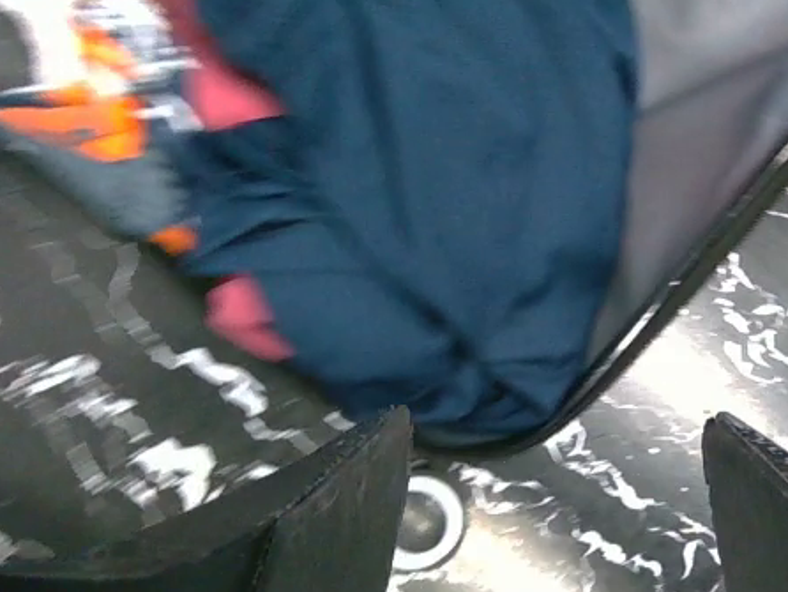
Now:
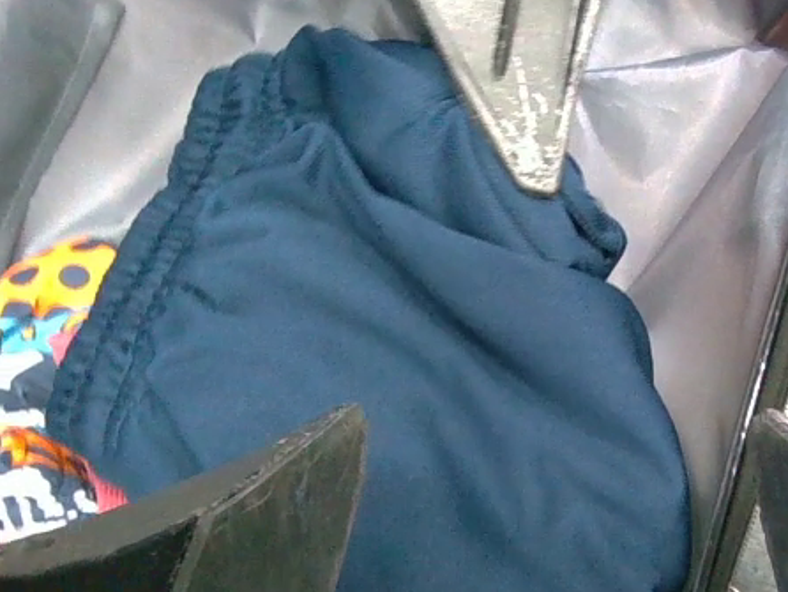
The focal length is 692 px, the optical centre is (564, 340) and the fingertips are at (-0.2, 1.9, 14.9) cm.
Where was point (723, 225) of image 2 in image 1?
[731, 108]
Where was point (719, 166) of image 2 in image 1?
[745, 65]
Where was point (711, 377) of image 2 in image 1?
[673, 214]
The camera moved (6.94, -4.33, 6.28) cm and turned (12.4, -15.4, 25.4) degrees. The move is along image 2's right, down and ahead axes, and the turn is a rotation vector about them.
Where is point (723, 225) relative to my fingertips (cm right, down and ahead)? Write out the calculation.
Match in image 1: (731, 108)
Lens distortion: small
With the camera's turn undone = (731, 108) rotated by (-12.4, 15.4, -25.4) degrees = (832, 159)
Parallax in x = 832 - 723 = 109 px
Pixels from centre = 832 - 564 = 268 px
Depth = (focal length * move right - pixels from centre * move ahead) / parallax = (692 * 6.94 - 268 * 6.28) / 109 = (4802.48 - 1683.04) / 109 = 3119.44 / 109 = 28.6 cm
Right of the camera = (x - centre x) * depth / focal length = (723 - 564) * 28.6 / 692 = 6.6 cm
Down from the camera = (y - centre y) * depth / focal length = (225 - 340) * 28.6 / 692 = -4.8 cm
Offset = (right, down, depth) - fingertips = (6.6, -4.8, 28.6) - (-0.2, 1.9, 14.9) = (6.8, -6.7, 13.7) cm
Between the fingers? no
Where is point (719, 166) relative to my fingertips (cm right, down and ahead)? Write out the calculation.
Match in image 1: (745, 65)
Lens distortion: small
With the camera's turn undone = (745, 65) rotated by (-12.4, 15.4, -25.4) degrees = (824, 116)
Parallax in x = 824 - 719 = 105 px
Pixels from centre = 824 - 564 = 260 px
Depth = (focal length * move right - pixels from centre * move ahead) / parallax = (692 * 6.94 - 260 * 6.28) / 105 = (4802.48 - 1632.8) / 105 = 3169.68 / 105 = 30.2 cm
Right of the camera = (x - centre x) * depth / focal length = (719 - 564) * 30.2 / 692 = 6.8 cm
Down from the camera = (y - centre y) * depth / focal length = (166 - 340) * 30.2 / 692 = -7.6 cm
Offset = (right, down, depth) - fingertips = (6.8, -7.6, 30.2) - (-0.2, 1.9, 14.9) = (7.0, -9.5, 15.3) cm
Between the fingers? no
